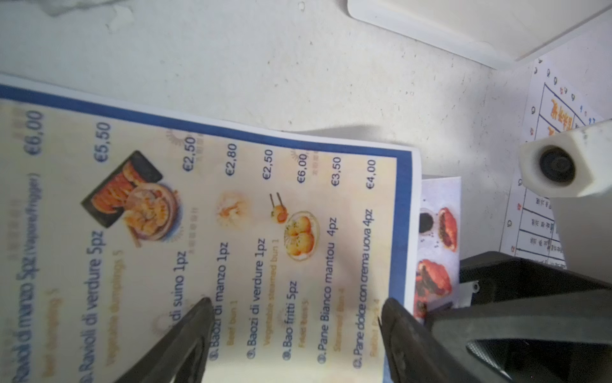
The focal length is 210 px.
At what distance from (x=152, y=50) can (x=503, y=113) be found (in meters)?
0.248

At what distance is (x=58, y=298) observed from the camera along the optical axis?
77mm

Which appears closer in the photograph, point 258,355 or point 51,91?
point 51,91

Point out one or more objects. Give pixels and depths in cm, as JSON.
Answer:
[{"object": "white dotted table sheet", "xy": [543, 109], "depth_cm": 20.8}, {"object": "blue-bordered food menu", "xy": [231, 215], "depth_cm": 9.8}]

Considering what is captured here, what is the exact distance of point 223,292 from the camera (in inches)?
3.92

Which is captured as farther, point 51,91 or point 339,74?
point 339,74

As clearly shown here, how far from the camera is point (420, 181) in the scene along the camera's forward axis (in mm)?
108

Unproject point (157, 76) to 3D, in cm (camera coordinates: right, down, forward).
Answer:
(-5.6, -4.1, 8.4)

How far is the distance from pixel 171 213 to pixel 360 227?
0.085 m

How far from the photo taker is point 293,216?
0.107 metres

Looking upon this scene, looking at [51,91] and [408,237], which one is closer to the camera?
[51,91]

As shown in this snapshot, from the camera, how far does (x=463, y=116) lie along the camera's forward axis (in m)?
0.160

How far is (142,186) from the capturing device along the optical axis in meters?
0.084

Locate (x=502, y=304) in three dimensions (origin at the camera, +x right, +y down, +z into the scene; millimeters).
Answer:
(93, 50, 99)

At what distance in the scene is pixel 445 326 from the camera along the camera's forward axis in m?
0.100

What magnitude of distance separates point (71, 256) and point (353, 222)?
0.113 metres

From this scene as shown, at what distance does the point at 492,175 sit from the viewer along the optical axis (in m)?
0.182

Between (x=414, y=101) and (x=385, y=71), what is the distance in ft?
0.093
